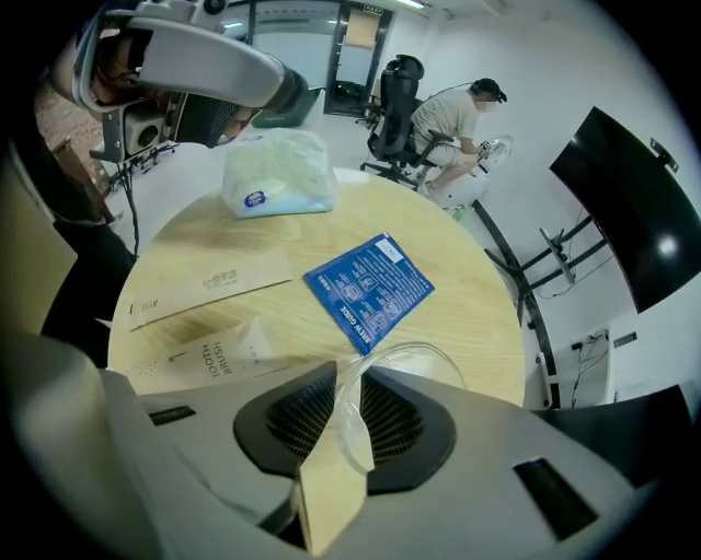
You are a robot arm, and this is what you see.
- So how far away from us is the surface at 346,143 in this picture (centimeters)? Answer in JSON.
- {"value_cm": 293.6}
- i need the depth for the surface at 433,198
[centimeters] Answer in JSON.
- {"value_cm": 225.4}
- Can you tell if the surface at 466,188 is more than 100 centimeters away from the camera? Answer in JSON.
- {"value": true}
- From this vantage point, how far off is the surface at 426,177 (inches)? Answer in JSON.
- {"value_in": 92.3}
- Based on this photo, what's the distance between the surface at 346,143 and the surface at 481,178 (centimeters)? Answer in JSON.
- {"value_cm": 272.0}
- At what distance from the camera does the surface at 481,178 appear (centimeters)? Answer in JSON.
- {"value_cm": 207.2}
